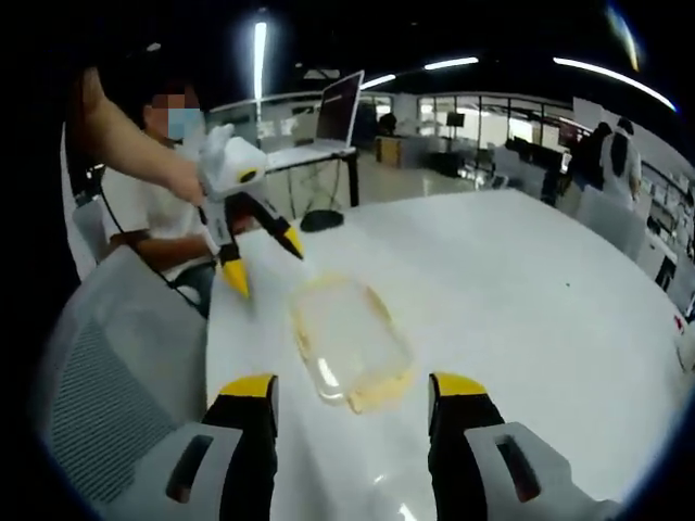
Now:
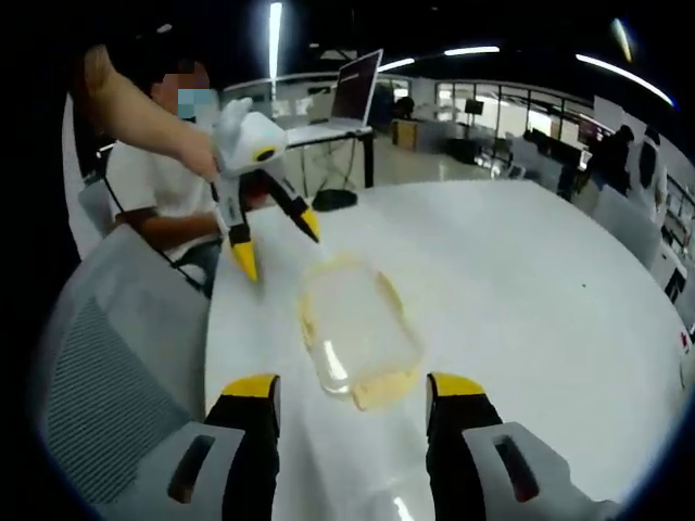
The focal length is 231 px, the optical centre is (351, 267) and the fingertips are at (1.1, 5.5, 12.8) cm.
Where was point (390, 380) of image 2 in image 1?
[383, 385]
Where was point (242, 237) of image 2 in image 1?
[232, 254]
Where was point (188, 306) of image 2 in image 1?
[186, 325]
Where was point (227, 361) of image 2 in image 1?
[225, 373]
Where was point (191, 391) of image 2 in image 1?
[192, 409]
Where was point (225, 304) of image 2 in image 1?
[220, 322]
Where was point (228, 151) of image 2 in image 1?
[214, 174]
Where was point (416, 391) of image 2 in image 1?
[409, 394]
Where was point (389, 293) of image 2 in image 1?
[378, 306]
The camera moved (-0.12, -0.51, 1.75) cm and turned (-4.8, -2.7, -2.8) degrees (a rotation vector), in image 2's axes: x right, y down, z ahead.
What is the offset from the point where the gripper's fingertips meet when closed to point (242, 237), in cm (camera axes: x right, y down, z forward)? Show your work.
Match in image 1: (232, 254)
Lens distortion: small
With the camera's turn undone = (232, 254) rotated by (4.8, 2.7, 2.8) degrees = (246, 229)
Shift in y = 229 - 237 = -8 px, too small to triangulate
Depth by eye ≈ 24.3 cm
Right of the camera ≈ -12.6 cm
Down from the camera ≈ -3.6 cm
From the fingertips = (right, down, depth) - fingertips = (-12.6, -3.6, 24.3) - (1.1, 5.5, 12.8) = (-13.7, -9.1, 11.5) cm
Between the fingers? no
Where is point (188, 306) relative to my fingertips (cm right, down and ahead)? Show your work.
Match in image 1: (186, 325)
Lens distortion: too large to triangulate
Depth by eye ≈ 24.4 cm
Right of the camera ≈ -21.4 cm
Down from the camera ≈ 5.1 cm
From the fingertips = (right, down, depth) - fingertips = (-21.4, 5.1, 24.4) - (1.1, 5.5, 12.8) = (-22.5, -0.4, 11.6) cm
Between the fingers? no
